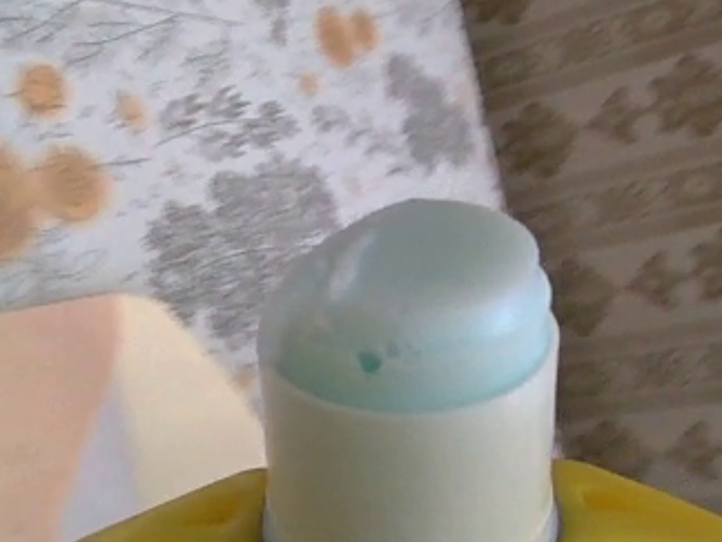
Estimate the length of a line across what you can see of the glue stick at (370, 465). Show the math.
Actual span ≈ 2.1 cm
Endpoints: (268, 465), (549, 465)
Span in the image = 549 - 268 = 281 px
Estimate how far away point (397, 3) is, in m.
0.634
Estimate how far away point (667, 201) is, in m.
0.715
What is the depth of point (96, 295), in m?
0.333
